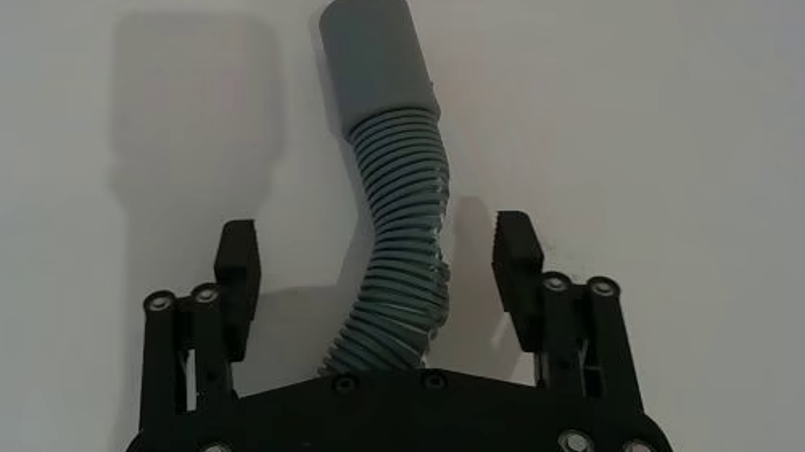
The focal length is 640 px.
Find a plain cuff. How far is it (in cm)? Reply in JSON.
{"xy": [374, 53], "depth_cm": 18.2}
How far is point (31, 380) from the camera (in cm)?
16.5
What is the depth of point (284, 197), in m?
0.194
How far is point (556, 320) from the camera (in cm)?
14.6
